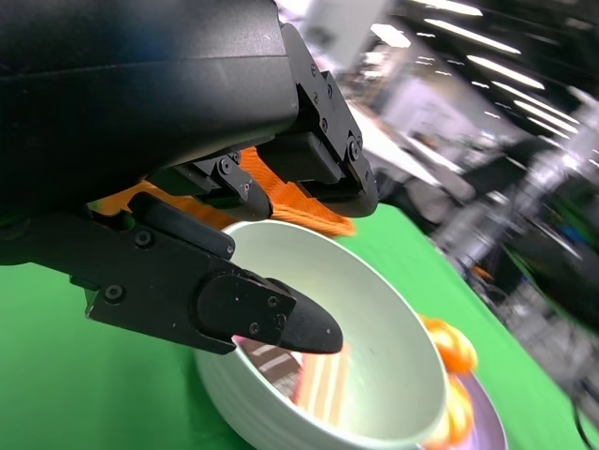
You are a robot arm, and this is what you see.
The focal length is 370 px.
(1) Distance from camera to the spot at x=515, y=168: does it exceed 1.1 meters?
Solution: yes
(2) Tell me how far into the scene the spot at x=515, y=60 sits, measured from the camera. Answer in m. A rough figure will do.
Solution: 5.1
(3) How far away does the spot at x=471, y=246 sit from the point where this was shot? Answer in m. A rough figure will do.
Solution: 2.7
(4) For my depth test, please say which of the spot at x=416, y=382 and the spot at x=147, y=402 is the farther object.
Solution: spot at x=416, y=382
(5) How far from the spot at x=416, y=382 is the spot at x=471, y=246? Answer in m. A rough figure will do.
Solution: 2.6
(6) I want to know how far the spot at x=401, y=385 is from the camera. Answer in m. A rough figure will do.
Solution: 0.3
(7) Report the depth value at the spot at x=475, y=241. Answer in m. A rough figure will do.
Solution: 2.6
